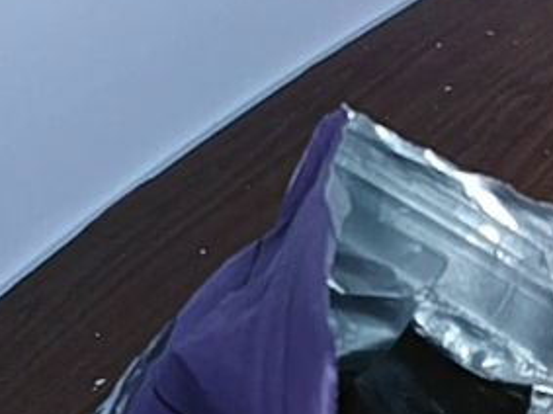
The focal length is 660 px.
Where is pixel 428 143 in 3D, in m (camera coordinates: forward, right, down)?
(0.566, 0.133, -0.057)

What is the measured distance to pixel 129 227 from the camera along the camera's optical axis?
0.605 m

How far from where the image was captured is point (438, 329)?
0.183 m

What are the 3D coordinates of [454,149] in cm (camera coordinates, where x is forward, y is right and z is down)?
(55.1, 15.3, -5.1)

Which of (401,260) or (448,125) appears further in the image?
(448,125)

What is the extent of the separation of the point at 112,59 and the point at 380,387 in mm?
501

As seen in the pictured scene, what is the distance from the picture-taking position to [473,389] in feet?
0.560

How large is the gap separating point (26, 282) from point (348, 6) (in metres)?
0.469

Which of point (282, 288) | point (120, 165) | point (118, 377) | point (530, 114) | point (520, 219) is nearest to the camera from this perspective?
point (282, 288)

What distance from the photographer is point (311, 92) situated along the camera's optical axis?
26.86 inches

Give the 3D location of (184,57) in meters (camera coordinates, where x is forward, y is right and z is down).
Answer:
(0.651, -0.094, -0.150)

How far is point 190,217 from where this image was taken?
58.6cm

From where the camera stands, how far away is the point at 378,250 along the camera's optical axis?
0.621 ft

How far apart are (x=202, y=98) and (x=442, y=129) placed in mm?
254

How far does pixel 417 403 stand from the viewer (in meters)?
0.176

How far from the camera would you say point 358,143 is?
7.27 inches

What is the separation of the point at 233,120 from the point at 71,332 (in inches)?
11.06

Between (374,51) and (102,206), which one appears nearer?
(102,206)

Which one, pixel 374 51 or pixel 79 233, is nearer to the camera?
pixel 79 233

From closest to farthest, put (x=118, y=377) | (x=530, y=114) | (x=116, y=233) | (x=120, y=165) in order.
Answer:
(x=118, y=377) < (x=530, y=114) < (x=116, y=233) < (x=120, y=165)

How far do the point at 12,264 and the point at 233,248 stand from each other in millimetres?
240

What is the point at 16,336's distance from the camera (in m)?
0.545

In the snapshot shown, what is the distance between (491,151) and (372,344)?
0.388 meters
